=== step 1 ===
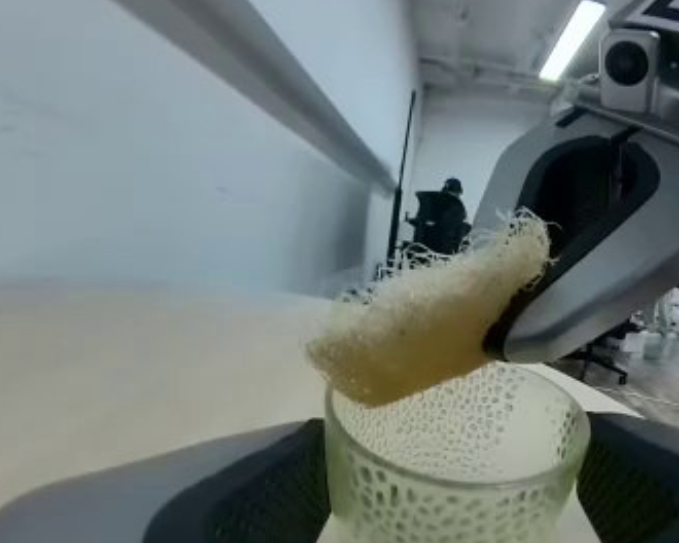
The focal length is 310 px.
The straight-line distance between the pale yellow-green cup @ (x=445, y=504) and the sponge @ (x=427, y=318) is 42 millimetres.
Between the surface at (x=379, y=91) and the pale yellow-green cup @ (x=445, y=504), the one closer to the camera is the pale yellow-green cup @ (x=445, y=504).
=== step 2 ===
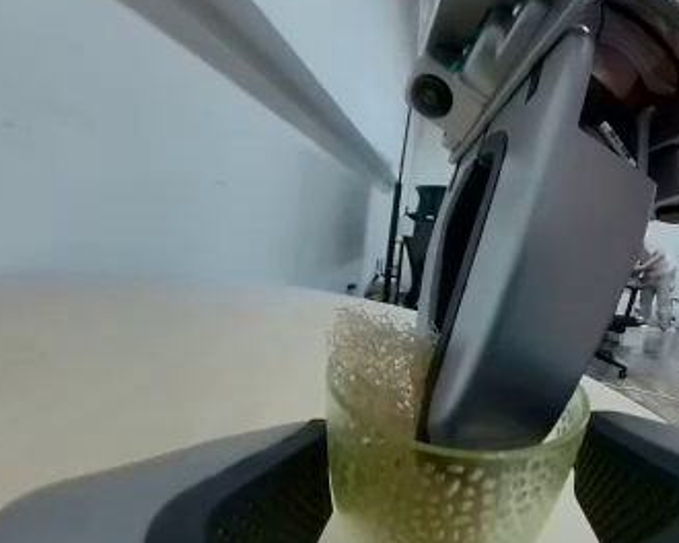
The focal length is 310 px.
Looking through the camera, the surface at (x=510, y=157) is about 73 millimetres away.
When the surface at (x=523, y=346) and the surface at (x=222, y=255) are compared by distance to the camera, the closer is the surface at (x=523, y=346).
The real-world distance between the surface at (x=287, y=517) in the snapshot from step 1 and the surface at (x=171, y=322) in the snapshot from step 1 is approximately 433 millimetres.
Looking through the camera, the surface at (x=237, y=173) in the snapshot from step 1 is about 1111 millimetres away.
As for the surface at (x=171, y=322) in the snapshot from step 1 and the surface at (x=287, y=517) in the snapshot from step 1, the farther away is the surface at (x=171, y=322) in the snapshot from step 1.
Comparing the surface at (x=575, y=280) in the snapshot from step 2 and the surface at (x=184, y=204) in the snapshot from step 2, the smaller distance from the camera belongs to the surface at (x=575, y=280) in the snapshot from step 2.
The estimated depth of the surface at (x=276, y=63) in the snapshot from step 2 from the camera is 1058 millimetres.
